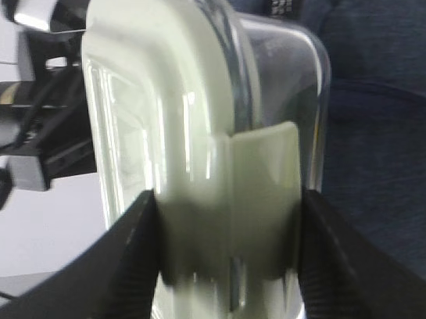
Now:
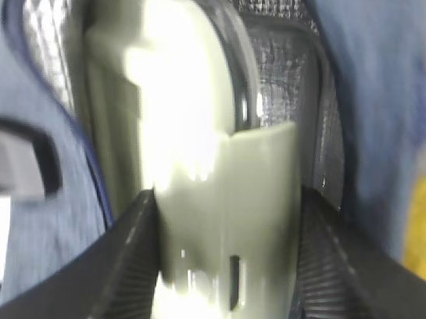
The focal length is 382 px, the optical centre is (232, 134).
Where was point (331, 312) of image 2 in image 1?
on the gripper
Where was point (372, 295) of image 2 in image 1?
on the gripper
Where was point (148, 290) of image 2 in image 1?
on the gripper
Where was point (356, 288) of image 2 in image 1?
on the gripper
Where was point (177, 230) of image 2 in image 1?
moved
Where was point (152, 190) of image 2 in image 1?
moved
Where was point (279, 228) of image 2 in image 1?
moved
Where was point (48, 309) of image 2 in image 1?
on the gripper
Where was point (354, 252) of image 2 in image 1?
on the gripper
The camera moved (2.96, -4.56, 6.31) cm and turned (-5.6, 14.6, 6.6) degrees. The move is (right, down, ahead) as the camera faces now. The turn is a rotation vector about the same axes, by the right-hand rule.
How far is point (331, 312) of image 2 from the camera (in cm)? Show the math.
Same point in image 1: it moves with the camera, so can't triangulate
Estimated depth ~ 7.7 cm
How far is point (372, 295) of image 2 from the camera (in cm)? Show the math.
Same point in image 1: it moves with the camera, so can't triangulate
Estimated depth ~ 6.6 cm
